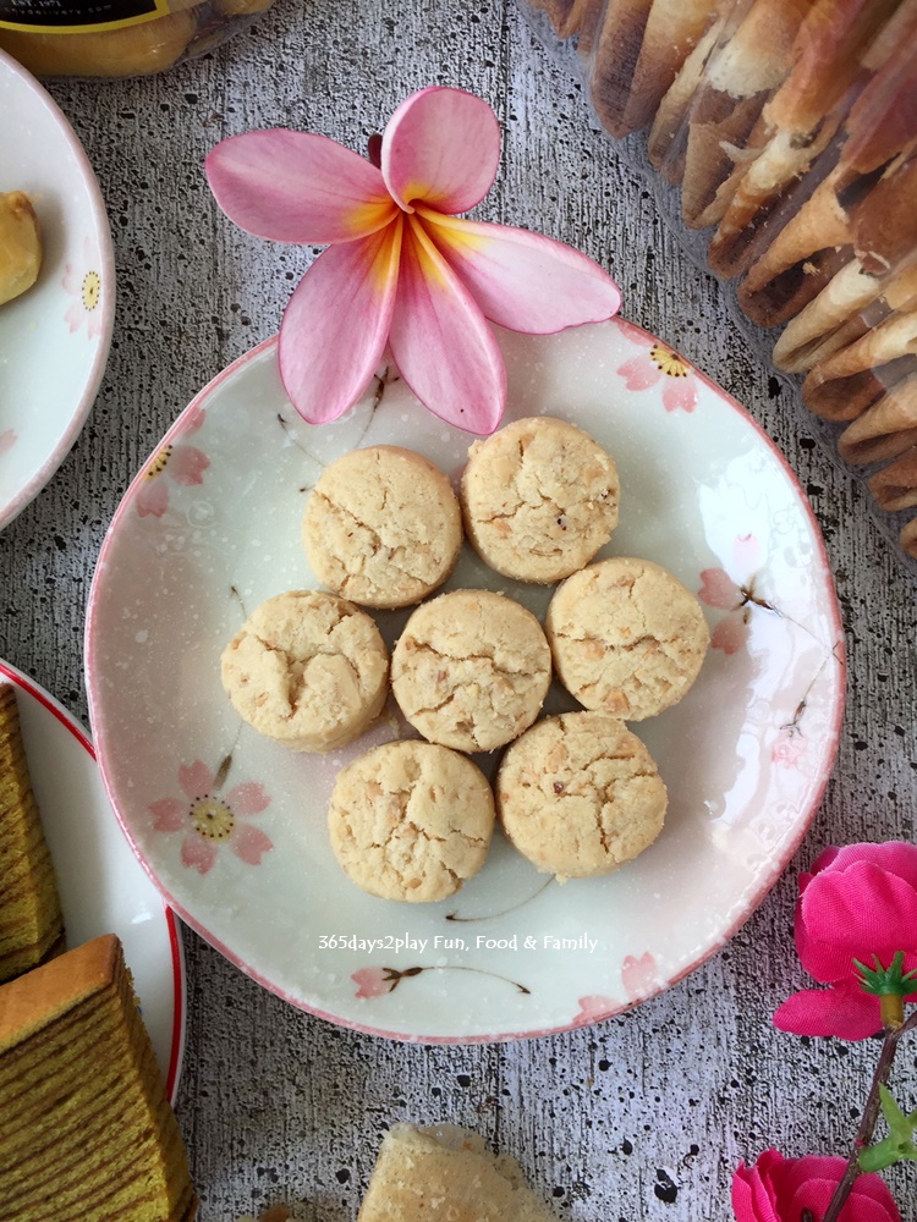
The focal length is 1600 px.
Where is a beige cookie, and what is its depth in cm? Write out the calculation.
Position in the image: (580, 794)
Opposite edges: (500, 765), (662, 825)
Size in pixels = sqrt((662 - 500)^2 + (825 - 765)^2) = 173 px
True size: about 3.5 cm
Depth = focal length * true size / size in pixels = 1600 * 3.5 / 173 = 32.4 cm
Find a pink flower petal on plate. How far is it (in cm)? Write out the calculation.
Position in the image: (445, 340)
Opposite edges: (406, 225), (479, 433)
Size in pixels = sqrt((479 - 406)^2 + (433 - 225)^2) = 220 px
True size: about 4.5 cm
Depth = focal length * true size / size in pixels = 1600 * 4.5 / 220 = 32.7 cm
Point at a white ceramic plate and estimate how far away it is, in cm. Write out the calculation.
Position in the image: (276, 797)
Opposite edges: (99, 736), (839, 662)
Size in pixels = sqrt((839 - 99)^2 + (736 - 662)^2) = 744 px
True size: about 15.7 cm
Depth = focal length * true size / size in pixels = 1600 * 15.7 / 744 = 33.8 cm
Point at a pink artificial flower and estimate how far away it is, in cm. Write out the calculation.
Position in the image: (404, 259)
Opposite edges: (224, 142), (547, 332)
Size in pixels = sqrt((547 - 224)^2 + (332 - 142)^2) = 375 px
True size: about 7.6 cm
Depth = focal length * true size / size in pixels = 1600 * 7.6 / 375 = 32.4 cm
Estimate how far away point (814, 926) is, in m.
0.335
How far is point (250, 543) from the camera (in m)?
0.342
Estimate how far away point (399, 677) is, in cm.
32.6
